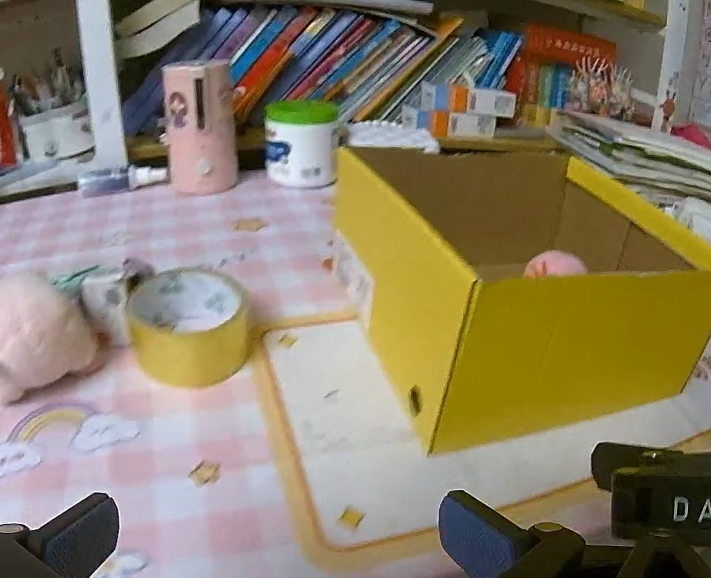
Query: How far off is the yellow cardboard box @ column 578, row 345 from the point at column 122, row 152?
Result: 594 millimeters
Query: Tell me how far into the scene the bookshelf @ column 348, row 58 sits, measured from the camera.
Result: 738 millimeters
Query: Where in the image do you see the pink cylinder, and how far from the camera (in mm)?
Result: column 201, row 127, 567 millimeters
Query: Find a green-lidded white jar and give the pixel.
Result: column 301, row 143
